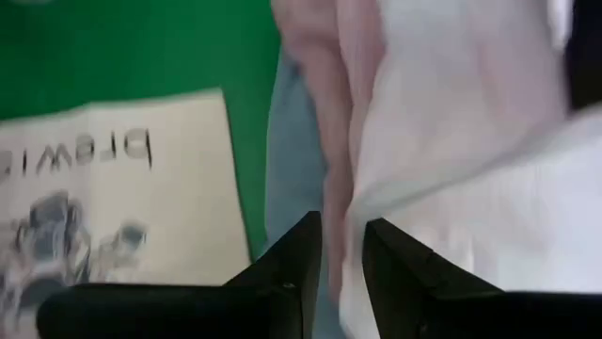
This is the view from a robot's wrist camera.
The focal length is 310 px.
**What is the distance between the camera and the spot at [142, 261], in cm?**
Around 22.7 centimetres.

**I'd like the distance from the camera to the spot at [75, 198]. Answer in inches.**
About 9.2 inches from the camera.

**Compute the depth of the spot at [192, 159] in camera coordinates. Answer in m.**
It's 0.252 metres away.

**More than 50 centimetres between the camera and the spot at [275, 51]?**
No

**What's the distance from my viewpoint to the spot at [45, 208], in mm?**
That's 230 millimetres.

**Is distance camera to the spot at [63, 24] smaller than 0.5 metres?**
Yes

